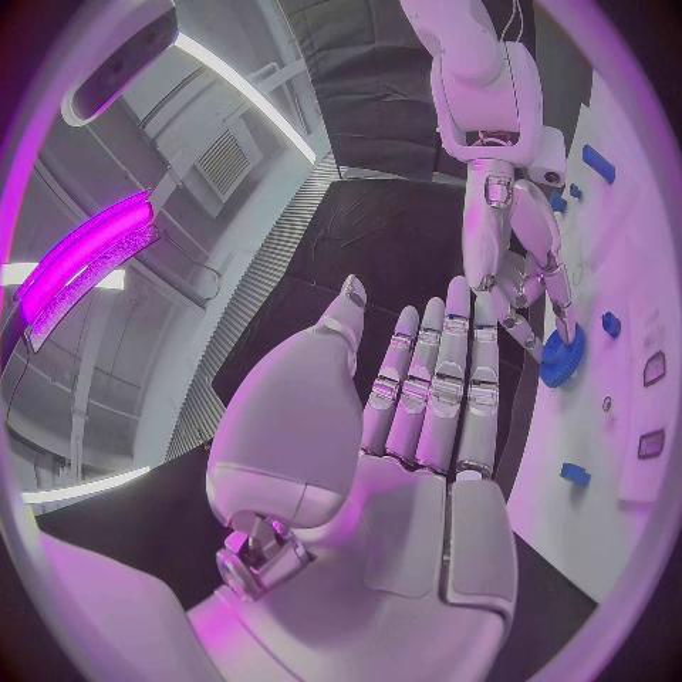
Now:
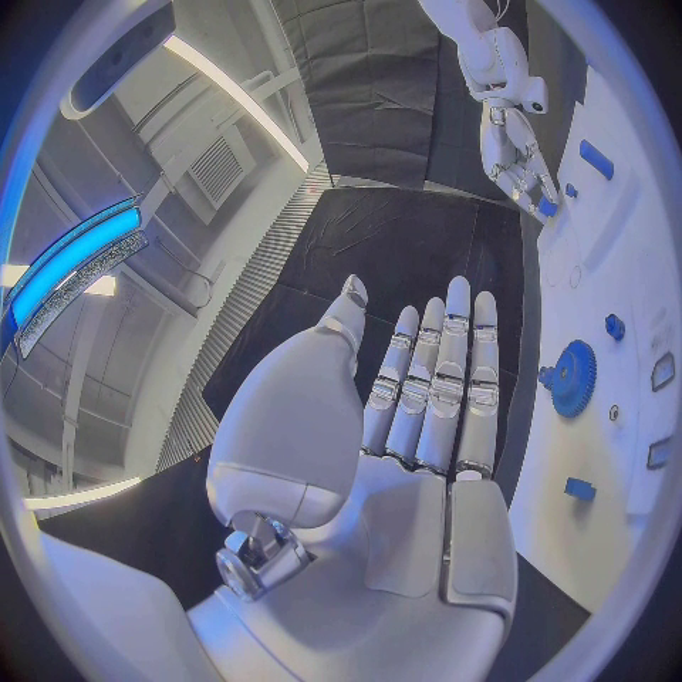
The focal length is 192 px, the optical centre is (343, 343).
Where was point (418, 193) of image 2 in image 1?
[426, 185]
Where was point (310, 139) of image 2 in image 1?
[317, 131]
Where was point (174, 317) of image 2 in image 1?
[182, 309]
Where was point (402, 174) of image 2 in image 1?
[410, 165]
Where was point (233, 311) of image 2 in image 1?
[241, 303]
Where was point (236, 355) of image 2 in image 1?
[245, 346]
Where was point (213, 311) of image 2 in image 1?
[222, 303]
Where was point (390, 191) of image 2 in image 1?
[398, 182]
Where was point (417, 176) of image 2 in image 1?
[425, 168]
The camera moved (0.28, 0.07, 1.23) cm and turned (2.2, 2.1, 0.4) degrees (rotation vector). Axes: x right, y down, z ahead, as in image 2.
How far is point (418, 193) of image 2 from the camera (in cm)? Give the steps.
In image 1: (426, 185)
Lens distortion: too large to triangulate
Depth by eye ~ 103.7 cm
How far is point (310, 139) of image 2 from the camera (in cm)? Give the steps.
In image 1: (317, 131)
Lens distortion: too large to triangulate
Depth by eye ~ 199.0 cm
